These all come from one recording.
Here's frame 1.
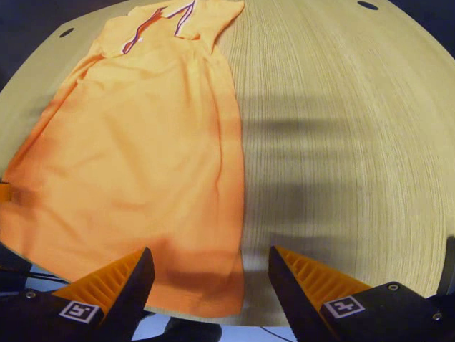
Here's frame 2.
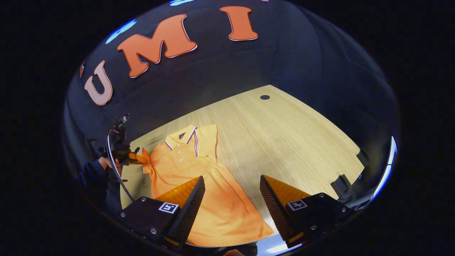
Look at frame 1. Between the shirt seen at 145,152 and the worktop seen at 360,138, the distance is 21 cm.
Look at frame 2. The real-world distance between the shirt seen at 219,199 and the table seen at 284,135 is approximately 30 cm.
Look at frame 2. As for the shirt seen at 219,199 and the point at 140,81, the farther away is the point at 140,81.
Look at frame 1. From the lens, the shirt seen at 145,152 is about 21 cm away.
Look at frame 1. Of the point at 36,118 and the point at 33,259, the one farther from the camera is the point at 36,118.
